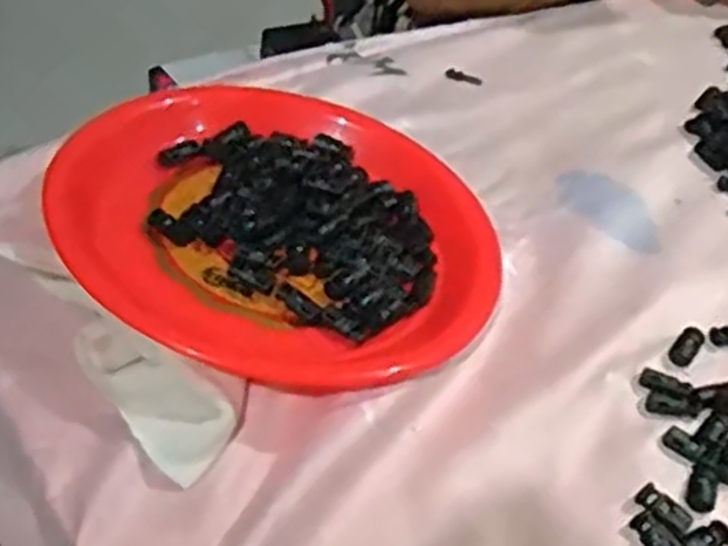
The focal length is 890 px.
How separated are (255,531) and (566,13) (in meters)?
0.582

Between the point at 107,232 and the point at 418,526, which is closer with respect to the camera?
the point at 418,526

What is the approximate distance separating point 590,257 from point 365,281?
15.7cm

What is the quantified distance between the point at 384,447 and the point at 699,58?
1.634 feet

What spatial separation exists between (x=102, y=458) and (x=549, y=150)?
38.9 cm

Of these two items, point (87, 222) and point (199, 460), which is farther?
point (87, 222)

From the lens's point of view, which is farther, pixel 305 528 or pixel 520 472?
pixel 520 472

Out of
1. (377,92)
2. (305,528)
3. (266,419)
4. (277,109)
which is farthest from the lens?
(377,92)

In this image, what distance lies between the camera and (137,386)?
0.450 metres

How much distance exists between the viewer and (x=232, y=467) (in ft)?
1.406

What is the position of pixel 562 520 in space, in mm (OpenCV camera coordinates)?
(96, 119, 436)

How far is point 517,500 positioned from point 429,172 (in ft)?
0.740

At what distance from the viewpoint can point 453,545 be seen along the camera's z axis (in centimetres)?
41.8

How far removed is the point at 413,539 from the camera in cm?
41.5

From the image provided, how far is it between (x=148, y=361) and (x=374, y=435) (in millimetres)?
121

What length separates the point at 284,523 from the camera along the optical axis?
15.71 inches

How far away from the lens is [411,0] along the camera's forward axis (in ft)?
3.184

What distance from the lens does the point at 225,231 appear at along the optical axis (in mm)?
507

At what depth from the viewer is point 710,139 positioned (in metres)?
0.665

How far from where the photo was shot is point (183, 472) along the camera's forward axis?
1.374 feet

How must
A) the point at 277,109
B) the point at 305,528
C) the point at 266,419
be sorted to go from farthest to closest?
the point at 277,109 → the point at 266,419 → the point at 305,528

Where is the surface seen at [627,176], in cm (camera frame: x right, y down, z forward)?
(18.6, -6.8, 64.2)

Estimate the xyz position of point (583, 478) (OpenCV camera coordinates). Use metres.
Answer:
(0.110, 0.103, 0.455)
